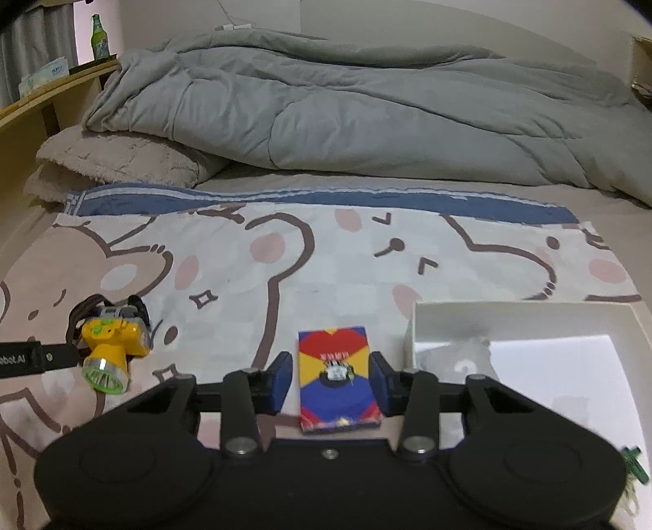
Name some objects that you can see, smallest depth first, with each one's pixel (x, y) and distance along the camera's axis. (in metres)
playing card box: [336, 394]; 0.217 m
yellow headlamp: [118, 333]; 0.237 m
gray comforter: [263, 98]; 0.488 m

